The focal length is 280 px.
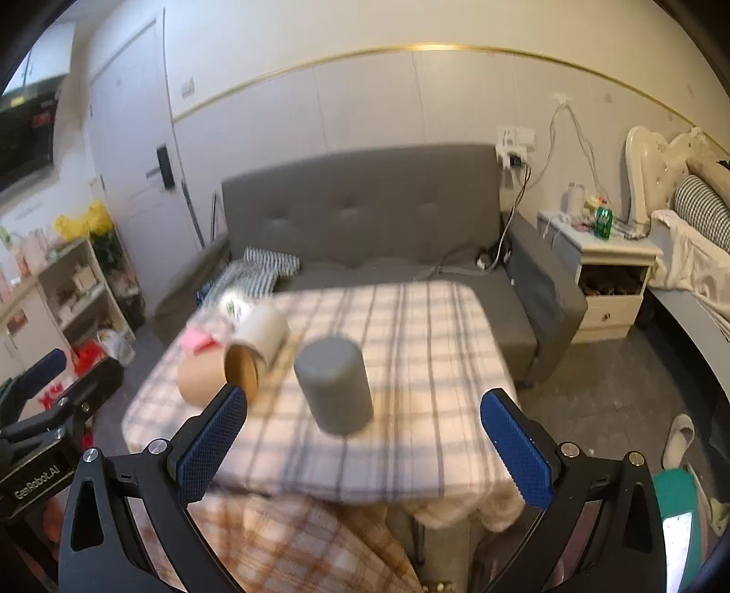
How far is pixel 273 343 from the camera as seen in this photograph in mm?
393

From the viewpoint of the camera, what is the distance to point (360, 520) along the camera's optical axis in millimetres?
242

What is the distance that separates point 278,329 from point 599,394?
1.075 metres

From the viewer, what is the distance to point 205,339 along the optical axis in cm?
37.7

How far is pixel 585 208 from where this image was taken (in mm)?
911

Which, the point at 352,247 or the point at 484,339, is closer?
the point at 484,339

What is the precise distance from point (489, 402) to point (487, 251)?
1001mm

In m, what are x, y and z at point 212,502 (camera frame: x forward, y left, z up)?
(0.186, 0.142, -0.183)

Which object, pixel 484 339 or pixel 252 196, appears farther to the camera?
pixel 252 196

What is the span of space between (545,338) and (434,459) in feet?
1.802

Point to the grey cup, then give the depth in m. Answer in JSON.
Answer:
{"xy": [334, 385], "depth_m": 0.244}

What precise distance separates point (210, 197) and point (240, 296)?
1.061 metres

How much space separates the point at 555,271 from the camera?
2.080 ft

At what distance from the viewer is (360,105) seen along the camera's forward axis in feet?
2.951

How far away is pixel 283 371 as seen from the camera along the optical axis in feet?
1.283

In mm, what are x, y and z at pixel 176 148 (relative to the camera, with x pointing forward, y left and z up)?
(1046, 977, 822)

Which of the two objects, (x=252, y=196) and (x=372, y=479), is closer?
(x=372, y=479)

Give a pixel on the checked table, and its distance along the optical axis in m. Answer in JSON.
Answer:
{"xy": [424, 328], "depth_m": 0.434}

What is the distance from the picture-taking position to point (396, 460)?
0.258 meters
